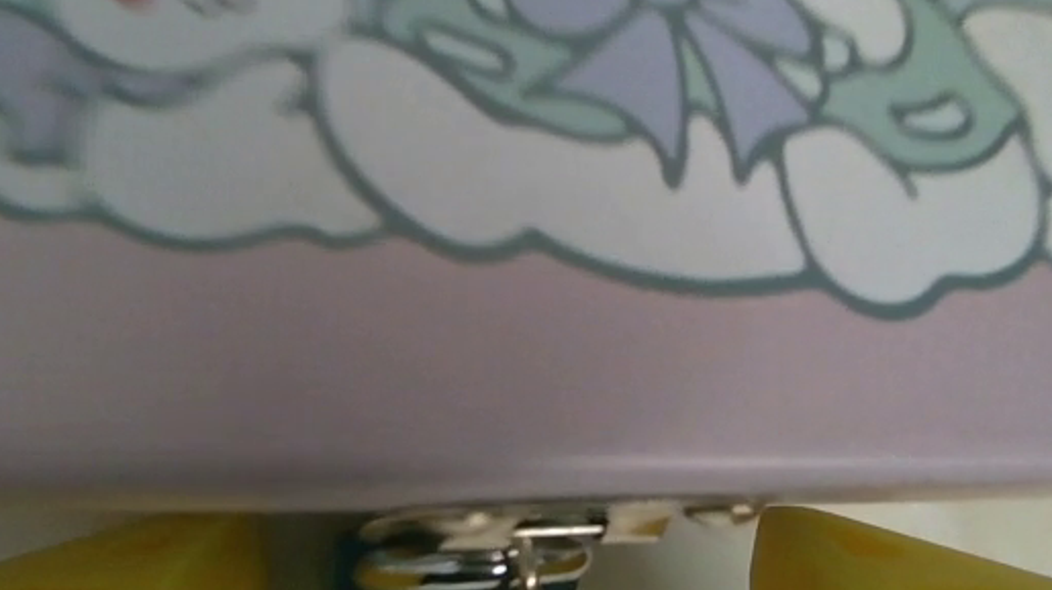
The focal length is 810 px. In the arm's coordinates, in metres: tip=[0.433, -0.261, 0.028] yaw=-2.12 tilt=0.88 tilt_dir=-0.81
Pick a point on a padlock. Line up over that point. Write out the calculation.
Padlock: at (464, 574)
Spot straight below the gripper: (510, 542)
Offset right in the picture ≈ -0.007 m
Offset up in the picture ≈ -0.003 m
Picture right, in the arm's axes = (cos(yaw), sin(yaw)) = (cos(-2.12), sin(-2.12)) = (-0.522, -0.853)
Picture up, in the arm's axes = (-sin(yaw), cos(yaw)) = (0.853, -0.522)
Move = offset right × picture right + offset up × picture up = -0.007 × (-0.522, -0.853) + (-0.003) × (0.853, -0.522) = (0.001, 0.008) m
Target = tip + move = (0.433, -0.261) + (0.001, 0.008) = (0.434, -0.253) m
Distance to move = √(0.001² + 0.008²) = 0.008 m
Lined up before moving (within 0.02 m)? 0.008 < 0.02, so yes
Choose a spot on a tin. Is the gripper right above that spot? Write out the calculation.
Tin: at (517, 368)
Spot straight below the gripper: (510, 542)
Offset right in the picture ≈ -0.014 m
Offset up in the picture ≈ 0.009 m
Picture right, in the arm's axes = (cos(yaw), sin(yaw)) = (cos(-2.12), sin(-2.12)) = (-0.522, -0.853)
Picture up, in the arm's axes = (-sin(yaw), cos(yaw)) = (0.853, -0.522)
Move = offset right × picture right + offset up × picture up = -0.014 × (-0.522, -0.853) + 0.009 × (0.853, -0.522) = (0.015, 0.007) m
Target = tip + move = (0.433, -0.261) + (0.015, 0.007) = (0.448, -0.254) m
Distance to move = √(0.015² + 0.007²) = 0.017 m
Lined up (within 0.02 m)? 0.017 < 0.02, so yes
